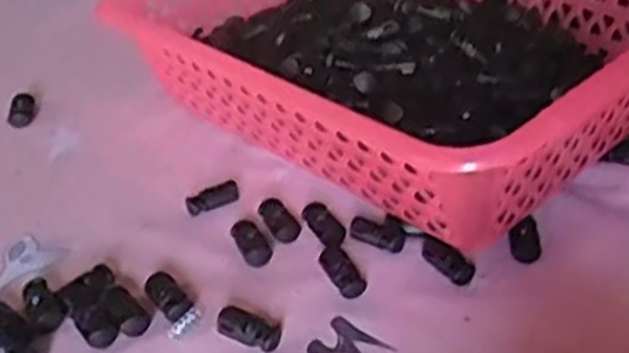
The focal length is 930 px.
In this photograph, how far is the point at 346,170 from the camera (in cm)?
44.8

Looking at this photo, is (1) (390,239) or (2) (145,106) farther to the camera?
(2) (145,106)

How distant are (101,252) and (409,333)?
15.5 cm

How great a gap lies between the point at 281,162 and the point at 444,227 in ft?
0.393

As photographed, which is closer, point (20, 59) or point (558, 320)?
point (558, 320)

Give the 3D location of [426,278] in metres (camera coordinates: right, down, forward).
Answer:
(0.052, 0.047, 0.426)

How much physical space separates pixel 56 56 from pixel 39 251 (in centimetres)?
19.8

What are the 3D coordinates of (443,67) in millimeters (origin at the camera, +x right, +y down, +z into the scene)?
(66, -56, 473)

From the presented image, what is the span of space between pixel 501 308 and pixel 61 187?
24.5 centimetres

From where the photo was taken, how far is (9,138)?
544 mm

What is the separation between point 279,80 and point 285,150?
0.064 metres

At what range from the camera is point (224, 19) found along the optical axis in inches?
23.33

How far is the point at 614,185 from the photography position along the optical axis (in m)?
0.466

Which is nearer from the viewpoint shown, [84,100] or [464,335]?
[464,335]

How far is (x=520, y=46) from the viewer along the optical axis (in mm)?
487

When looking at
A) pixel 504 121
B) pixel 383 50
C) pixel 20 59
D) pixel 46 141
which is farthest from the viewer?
pixel 20 59

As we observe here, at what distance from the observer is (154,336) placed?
40.3 centimetres

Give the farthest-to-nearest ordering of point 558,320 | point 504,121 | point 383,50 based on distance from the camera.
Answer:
point 383,50
point 504,121
point 558,320

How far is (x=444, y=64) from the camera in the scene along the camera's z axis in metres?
0.475

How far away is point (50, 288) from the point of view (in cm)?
43.3

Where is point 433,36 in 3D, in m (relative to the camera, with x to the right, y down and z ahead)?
(0.063, -0.074, 0.489)

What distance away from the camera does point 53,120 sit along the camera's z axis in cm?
56.2

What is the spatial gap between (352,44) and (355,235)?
0.334 feet
